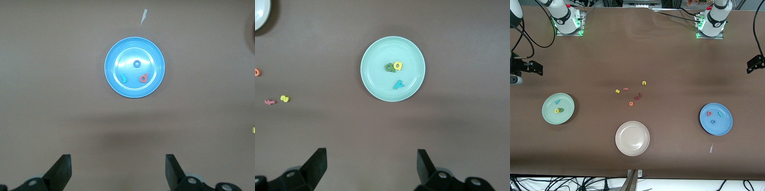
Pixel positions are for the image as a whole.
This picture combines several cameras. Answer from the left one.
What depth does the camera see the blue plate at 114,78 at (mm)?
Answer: 539 mm
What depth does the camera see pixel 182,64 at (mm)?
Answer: 543 mm
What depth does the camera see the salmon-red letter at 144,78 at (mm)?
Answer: 541 mm
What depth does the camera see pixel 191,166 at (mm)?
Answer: 573 mm
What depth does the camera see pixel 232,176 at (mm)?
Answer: 576 mm
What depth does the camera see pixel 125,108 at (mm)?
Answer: 557 mm
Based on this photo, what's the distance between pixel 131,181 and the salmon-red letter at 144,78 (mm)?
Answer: 383 mm
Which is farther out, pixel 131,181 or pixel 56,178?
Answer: pixel 131,181
